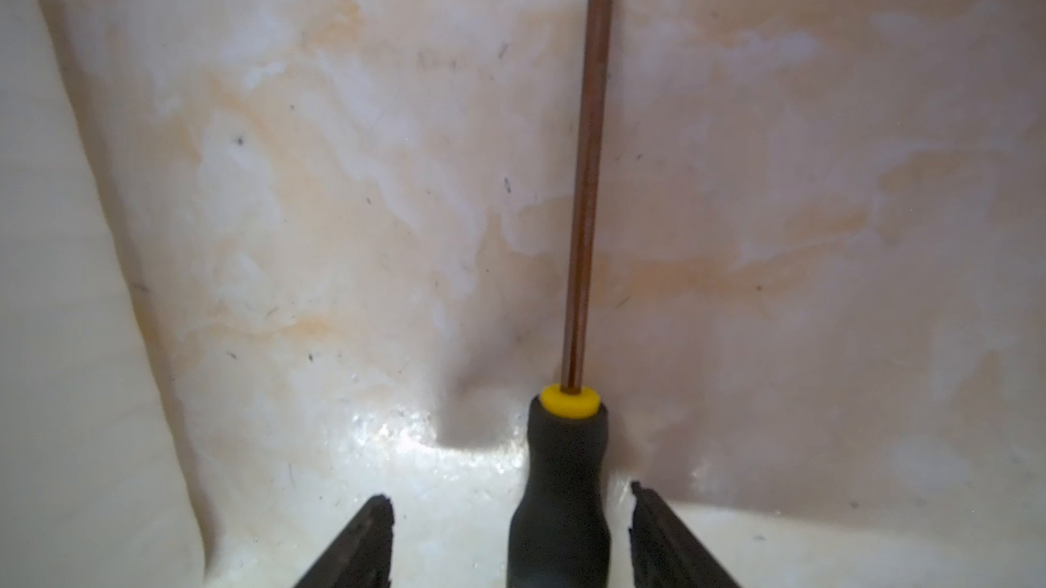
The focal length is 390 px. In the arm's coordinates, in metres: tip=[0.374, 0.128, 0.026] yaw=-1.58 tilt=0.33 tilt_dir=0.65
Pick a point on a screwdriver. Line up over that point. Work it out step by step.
Screwdriver: at (556, 536)
Spot straight below the gripper: (522, 534)
Error right in the picture ~ 0.008 m
Error up in the picture ~ 0.007 m
Picture right, in the arm's axes = (cos(yaw), sin(yaw)) = (cos(-1.58), sin(-1.58)) = (-0.009, -1.000)
Picture up, in the arm's axes = (-sin(yaw), cos(yaw)) = (1.000, -0.009)
Move = error right * picture right + error up * picture up = 0.008 * (-0.009, -1.000) + 0.007 * (1.000, -0.009) = (0.007, -0.008) m
Goal = tip + move = (0.374, 0.128) + (0.007, -0.008) = (0.381, 0.120) m
Distance to move = sqrt(0.007**2 + (-0.008)**2) = 0.011 m
Lined up before the move (within 0.02 m)? 0.011 < 0.02, so yes
